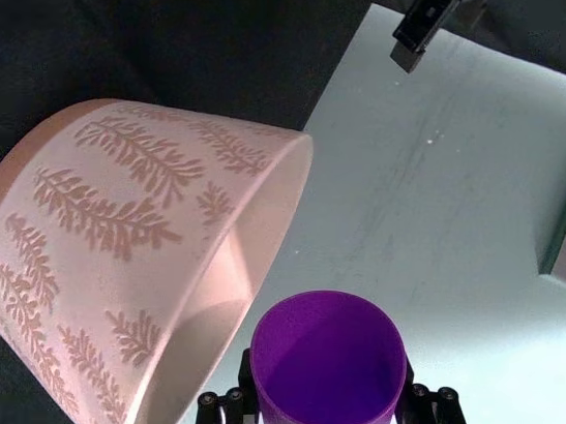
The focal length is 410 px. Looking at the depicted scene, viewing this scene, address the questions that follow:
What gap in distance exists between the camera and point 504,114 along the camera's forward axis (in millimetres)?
813

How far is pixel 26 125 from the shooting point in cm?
13.3

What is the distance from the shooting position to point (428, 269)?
0.767 m

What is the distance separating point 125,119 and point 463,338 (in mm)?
766

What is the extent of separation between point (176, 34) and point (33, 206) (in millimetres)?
102

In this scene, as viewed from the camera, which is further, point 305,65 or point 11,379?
point 305,65

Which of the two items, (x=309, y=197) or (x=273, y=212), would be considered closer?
(x=273, y=212)

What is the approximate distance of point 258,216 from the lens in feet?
0.701

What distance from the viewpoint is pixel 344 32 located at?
477 millimetres

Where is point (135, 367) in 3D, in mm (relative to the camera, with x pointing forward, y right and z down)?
(97, -35, 37)

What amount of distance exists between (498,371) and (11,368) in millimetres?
779

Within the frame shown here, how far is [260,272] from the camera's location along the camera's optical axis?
0.225 m

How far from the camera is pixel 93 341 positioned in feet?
0.339

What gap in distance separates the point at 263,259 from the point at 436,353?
639 millimetres

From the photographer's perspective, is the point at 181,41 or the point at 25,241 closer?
the point at 25,241

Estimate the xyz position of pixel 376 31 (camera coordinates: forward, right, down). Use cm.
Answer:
(86.7, 20.0, -38.8)

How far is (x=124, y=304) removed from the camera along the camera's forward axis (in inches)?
3.93
